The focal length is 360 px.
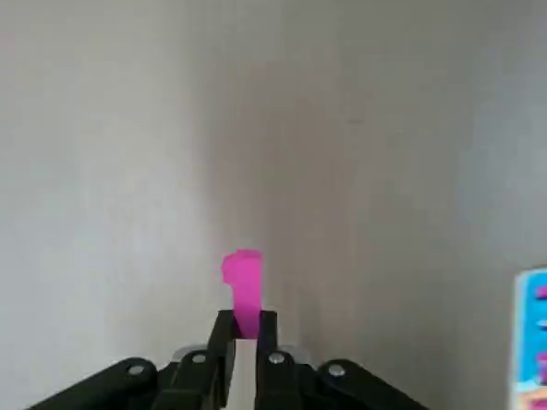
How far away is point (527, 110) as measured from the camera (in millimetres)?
267

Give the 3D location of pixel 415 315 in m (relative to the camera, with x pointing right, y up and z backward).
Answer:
(0.122, -0.095, -0.307)

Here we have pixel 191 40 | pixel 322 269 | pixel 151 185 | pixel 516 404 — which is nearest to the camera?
pixel 191 40

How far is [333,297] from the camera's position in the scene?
0.298 meters

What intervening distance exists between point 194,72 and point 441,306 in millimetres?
273

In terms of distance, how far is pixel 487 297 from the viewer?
1.006ft

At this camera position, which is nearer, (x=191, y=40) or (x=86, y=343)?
(x=191, y=40)

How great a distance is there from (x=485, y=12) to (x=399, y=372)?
29.5 centimetres

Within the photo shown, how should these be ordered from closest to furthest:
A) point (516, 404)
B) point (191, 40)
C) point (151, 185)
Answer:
point (191, 40) → point (151, 185) → point (516, 404)

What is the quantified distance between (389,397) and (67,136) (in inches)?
10.38

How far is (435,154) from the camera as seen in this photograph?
27.2 centimetres

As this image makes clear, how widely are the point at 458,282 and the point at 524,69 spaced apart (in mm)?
169

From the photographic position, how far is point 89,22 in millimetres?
239

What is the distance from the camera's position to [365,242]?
288 mm

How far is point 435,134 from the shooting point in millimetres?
269

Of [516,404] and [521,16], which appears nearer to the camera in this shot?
[521,16]

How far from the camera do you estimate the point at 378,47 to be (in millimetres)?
251

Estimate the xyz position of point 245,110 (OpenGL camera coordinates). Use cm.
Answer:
(-2.0, 6.8, -25.8)

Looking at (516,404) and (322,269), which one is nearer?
(322,269)

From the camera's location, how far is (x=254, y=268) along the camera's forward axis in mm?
145

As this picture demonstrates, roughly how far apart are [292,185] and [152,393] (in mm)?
204

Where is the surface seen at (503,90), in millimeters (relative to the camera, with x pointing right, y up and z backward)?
(167, 83, -263)

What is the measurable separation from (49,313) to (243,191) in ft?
0.632
